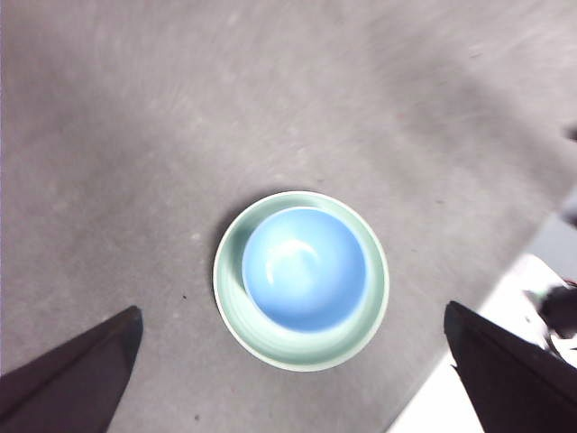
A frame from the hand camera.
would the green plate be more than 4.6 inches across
Yes.
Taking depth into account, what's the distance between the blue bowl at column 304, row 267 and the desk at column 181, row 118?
It comes to 9.3 inches.
